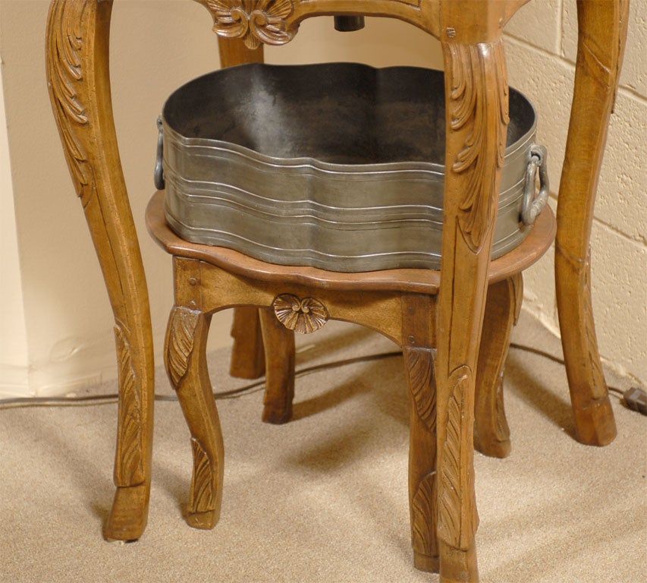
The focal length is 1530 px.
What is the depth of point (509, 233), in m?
1.84
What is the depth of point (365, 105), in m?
2.07
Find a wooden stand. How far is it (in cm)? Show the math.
Pixel: (310, 313)
Endpoints: (174, 307), (501, 414)
Size in pixels = sqrt((501 - 174)**2 + (414 - 307)**2) = 344 px
True size ~ 42.5 cm
Distance from the camera = focal length * true size / size in pixels = 1530 * 42.5 / 344 = 189.0 cm
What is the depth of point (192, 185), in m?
1.85
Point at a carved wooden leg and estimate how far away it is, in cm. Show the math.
Pixel: (467, 259)
Endpoints: (453, 578), (476, 4)
Size in pixels = sqrt((476 - 453)**2 + (578 - 4)**2) = 574 px
True size ~ 63.6 cm
Distance from the camera = focal length * true size / size in pixels = 1530 * 63.6 / 574 = 169.5 cm
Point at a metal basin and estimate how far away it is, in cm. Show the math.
Pixel: (323, 166)
Endpoints: (159, 154), (532, 178)
Size in pixels = sqrt((532 - 159)**2 + (178 - 154)**2) = 374 px
True size ~ 45.2 cm
Distance from the camera = focal length * true size / size in pixels = 1530 * 45.2 / 374 = 184.9 cm
